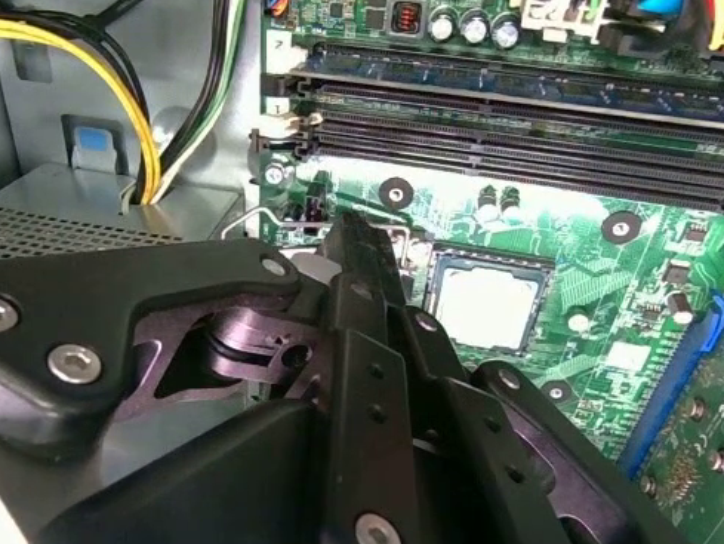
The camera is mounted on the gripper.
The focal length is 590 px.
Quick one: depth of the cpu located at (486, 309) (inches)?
8.6 inches from the camera.

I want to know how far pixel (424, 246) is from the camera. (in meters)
It's about 0.215 meters away.

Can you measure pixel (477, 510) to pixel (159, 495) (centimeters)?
Approximately 4.3 centimeters.

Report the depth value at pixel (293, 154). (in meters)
0.194 meters, roughly.

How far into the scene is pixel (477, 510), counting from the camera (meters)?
0.080 meters or so.

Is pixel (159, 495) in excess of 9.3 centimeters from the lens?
no

